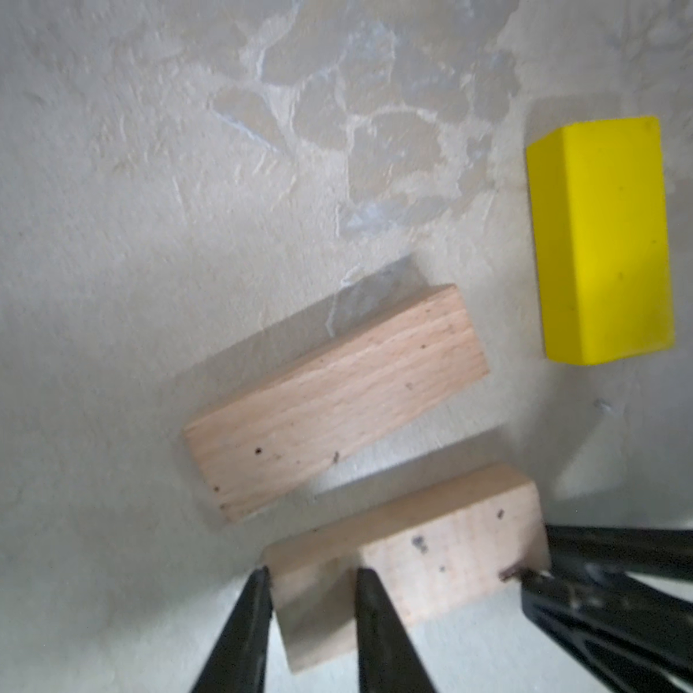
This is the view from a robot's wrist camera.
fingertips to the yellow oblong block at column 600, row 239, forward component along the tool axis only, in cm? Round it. about 4 cm
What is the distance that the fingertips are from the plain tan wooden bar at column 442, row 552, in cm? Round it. about 3 cm
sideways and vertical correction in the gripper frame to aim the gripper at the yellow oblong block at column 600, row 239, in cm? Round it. 8 cm right, then 6 cm up
